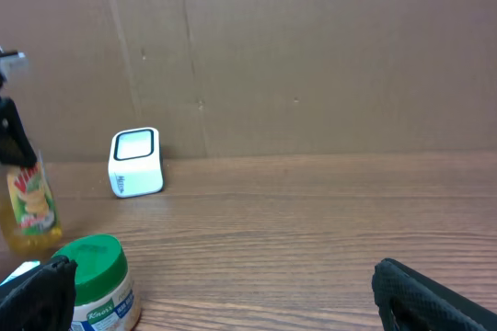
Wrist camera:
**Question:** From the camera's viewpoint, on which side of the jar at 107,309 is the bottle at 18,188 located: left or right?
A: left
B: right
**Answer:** A

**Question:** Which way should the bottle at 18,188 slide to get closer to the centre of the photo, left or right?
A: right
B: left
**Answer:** A

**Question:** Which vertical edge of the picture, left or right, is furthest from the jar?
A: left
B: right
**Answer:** B

